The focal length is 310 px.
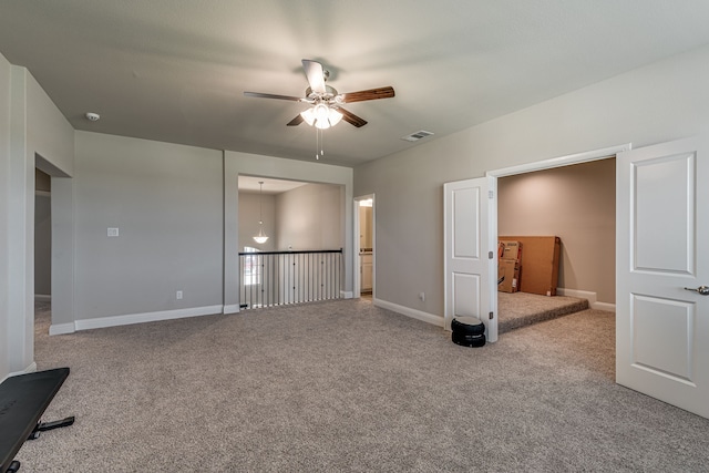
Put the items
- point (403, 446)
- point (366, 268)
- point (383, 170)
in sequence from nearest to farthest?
point (403, 446)
point (383, 170)
point (366, 268)

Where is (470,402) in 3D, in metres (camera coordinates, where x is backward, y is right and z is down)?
(-2.40, 0.89, 1.28)

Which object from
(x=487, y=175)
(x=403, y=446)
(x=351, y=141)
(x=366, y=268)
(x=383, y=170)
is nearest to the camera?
(x=403, y=446)

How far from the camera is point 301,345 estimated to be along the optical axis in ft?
12.1

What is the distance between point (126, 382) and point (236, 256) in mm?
2641

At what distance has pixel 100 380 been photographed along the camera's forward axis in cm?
277

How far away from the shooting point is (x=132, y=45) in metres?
2.34

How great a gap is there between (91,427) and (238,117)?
10.3 feet

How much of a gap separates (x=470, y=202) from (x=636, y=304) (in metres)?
1.89

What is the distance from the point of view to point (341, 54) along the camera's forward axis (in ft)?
7.97

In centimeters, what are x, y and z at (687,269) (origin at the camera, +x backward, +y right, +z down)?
(-228, 243, 24)

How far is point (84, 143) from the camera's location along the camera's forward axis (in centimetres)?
429

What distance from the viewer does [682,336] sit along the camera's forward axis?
2.31m

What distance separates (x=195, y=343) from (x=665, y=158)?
4.82 m

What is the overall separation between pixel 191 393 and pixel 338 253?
4294 mm

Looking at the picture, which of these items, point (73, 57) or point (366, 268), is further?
point (366, 268)

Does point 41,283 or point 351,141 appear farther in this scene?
point 41,283

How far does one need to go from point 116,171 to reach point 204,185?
114 centimetres

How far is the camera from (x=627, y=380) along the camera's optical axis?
8.59 ft

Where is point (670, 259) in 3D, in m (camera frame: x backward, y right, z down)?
(-2.36, 2.39, 0.18)

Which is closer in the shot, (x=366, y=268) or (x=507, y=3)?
(x=507, y=3)

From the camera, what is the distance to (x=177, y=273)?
488 cm

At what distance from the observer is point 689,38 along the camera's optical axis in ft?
7.29
